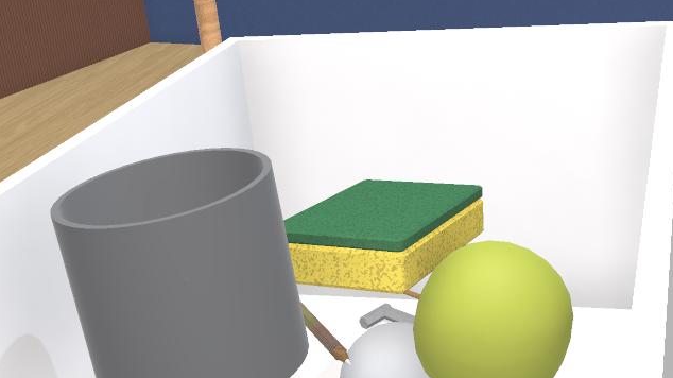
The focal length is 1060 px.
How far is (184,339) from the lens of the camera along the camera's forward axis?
1.247 ft

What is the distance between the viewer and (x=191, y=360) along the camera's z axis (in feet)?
1.256

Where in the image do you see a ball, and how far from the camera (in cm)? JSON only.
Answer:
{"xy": [390, 374], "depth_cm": 49.0}

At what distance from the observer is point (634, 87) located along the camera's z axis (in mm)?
562

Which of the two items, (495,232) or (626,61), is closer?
(626,61)

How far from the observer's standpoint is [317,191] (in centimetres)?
64.6

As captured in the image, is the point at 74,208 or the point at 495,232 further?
the point at 495,232

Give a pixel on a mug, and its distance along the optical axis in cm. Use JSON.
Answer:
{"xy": [184, 275], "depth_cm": 37.3}

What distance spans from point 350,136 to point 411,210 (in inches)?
5.50

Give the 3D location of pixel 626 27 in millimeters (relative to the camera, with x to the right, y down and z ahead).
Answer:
(152, -85, 552)

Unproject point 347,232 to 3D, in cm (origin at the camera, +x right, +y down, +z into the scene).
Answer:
(0.5, 1.9, 46.5)

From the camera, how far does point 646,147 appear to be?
57.3cm

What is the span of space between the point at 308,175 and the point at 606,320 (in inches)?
7.65

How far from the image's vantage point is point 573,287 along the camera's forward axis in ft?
2.026

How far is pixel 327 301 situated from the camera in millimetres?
666

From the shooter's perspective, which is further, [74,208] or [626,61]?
[626,61]

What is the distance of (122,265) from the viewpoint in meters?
0.372

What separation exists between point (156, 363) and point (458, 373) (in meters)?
0.134

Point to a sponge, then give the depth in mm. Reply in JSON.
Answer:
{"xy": [382, 234], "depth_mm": 458}

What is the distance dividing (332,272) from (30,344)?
0.426 ft
